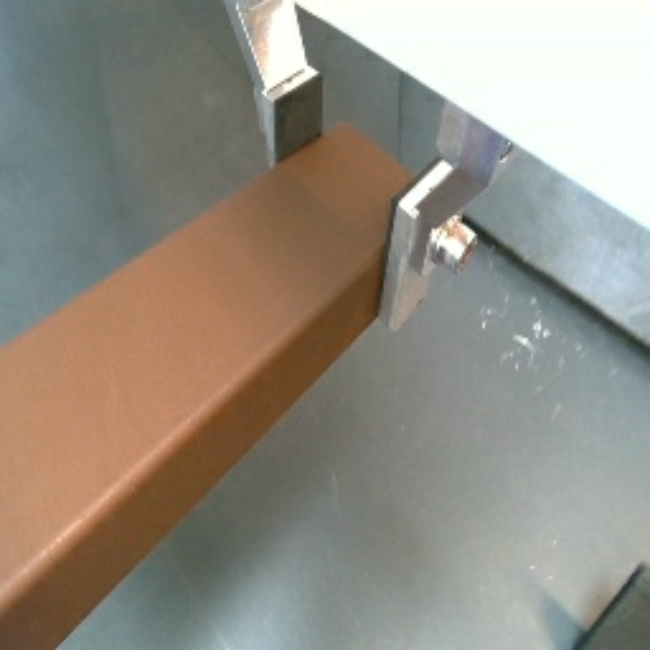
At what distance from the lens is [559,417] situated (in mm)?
227

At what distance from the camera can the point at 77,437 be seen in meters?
0.094

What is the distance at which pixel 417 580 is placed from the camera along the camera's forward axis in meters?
0.187

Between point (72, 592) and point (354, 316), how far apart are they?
9.4 cm

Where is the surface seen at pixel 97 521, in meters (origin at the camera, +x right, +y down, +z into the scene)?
(-0.049, 0.032, 0.087)

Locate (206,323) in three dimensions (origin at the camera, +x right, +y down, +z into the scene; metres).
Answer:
(-0.031, -0.001, 0.112)

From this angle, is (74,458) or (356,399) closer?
(74,458)

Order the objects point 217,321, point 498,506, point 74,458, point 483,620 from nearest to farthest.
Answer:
point 74,458
point 217,321
point 483,620
point 498,506

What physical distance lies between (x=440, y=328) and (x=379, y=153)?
0.407 ft

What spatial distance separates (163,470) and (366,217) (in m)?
0.087

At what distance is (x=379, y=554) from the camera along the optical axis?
0.192 m

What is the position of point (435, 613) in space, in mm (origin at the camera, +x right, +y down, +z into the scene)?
(54, 98, 181)

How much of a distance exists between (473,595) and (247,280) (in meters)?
0.155

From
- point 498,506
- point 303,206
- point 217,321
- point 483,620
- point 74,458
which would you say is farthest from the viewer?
point 498,506

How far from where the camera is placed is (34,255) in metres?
0.185

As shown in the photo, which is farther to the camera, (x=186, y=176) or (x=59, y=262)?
(x=186, y=176)

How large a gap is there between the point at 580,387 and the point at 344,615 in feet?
0.561

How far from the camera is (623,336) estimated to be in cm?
25.0

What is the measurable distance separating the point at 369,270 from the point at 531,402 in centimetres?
15.6

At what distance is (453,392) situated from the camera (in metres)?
0.233

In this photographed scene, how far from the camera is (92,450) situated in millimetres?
93

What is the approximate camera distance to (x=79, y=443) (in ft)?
0.307
